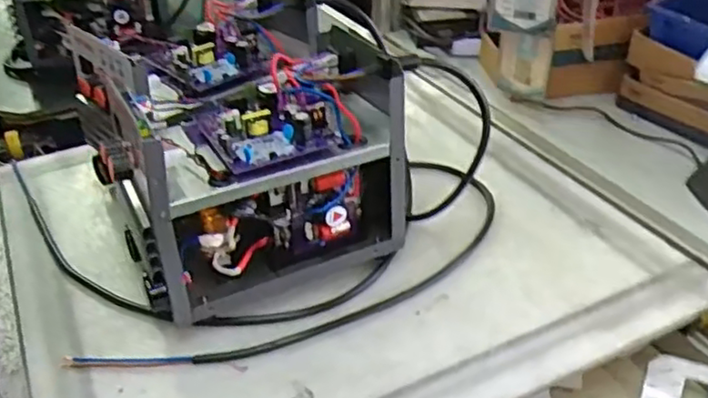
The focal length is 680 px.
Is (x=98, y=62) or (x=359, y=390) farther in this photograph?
(x=98, y=62)

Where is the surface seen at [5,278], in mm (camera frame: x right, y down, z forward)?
(-353, 80, 666)

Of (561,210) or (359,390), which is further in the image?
(561,210)

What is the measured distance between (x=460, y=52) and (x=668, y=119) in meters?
0.32

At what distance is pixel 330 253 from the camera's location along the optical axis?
0.66m

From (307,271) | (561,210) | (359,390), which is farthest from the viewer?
(561,210)

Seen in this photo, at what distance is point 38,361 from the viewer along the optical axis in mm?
584

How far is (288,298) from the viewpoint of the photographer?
64.2cm

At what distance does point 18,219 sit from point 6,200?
0.153 feet

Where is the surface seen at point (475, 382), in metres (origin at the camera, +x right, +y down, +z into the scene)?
(0.098, 0.149, 0.558)

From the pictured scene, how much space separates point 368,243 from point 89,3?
715mm

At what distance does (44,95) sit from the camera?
3.363ft

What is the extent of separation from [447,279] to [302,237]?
0.470ft

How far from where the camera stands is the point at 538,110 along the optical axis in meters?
0.90

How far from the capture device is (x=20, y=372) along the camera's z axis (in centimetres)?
56.4

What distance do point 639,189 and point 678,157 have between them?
76 millimetres

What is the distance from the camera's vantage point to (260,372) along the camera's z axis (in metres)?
0.57

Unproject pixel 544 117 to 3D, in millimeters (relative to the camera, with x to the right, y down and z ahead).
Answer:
(243, -104, 896)

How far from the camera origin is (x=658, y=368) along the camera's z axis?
0.63m

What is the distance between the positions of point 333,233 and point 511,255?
7.23 inches

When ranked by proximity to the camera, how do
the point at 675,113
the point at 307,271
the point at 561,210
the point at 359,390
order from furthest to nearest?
1. the point at 675,113
2. the point at 561,210
3. the point at 307,271
4. the point at 359,390

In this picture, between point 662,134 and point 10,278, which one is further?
point 662,134

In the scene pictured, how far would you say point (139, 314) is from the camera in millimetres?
636
